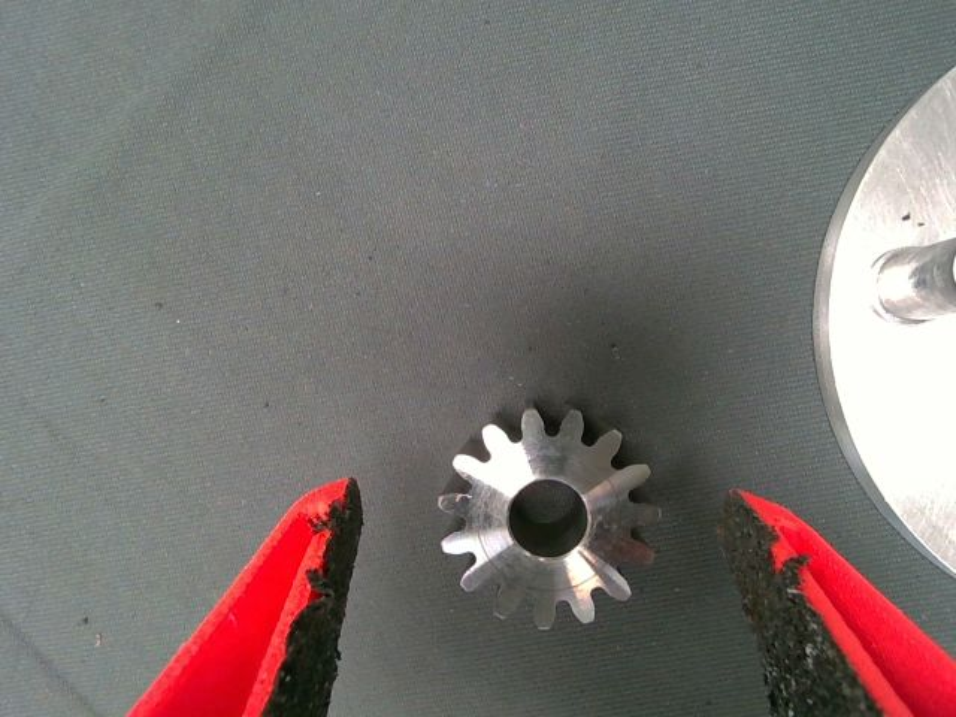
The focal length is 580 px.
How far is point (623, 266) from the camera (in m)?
0.129
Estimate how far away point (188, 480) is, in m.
0.135
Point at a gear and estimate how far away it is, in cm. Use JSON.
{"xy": [548, 514], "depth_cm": 11.3}
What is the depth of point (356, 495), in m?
0.095
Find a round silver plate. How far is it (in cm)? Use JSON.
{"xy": [888, 372], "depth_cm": 12.1}
